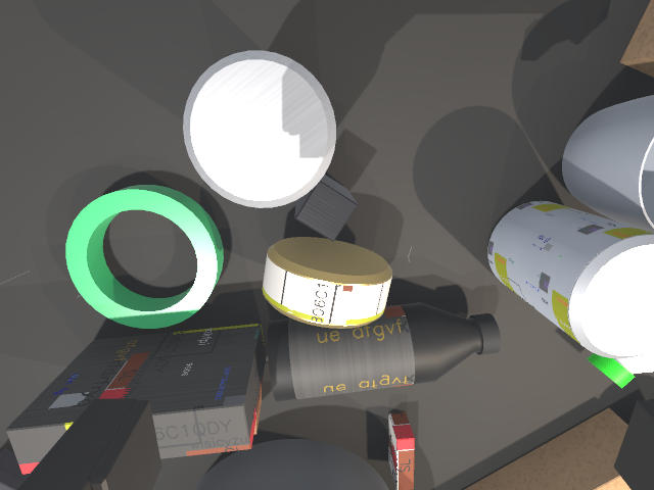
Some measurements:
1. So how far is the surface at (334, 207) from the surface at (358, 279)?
4.4 cm
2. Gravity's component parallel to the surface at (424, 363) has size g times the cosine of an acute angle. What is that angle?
90 degrees
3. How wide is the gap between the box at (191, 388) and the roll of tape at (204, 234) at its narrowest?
1.6 cm
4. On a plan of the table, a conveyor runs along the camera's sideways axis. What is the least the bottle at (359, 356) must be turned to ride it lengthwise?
6 degrees
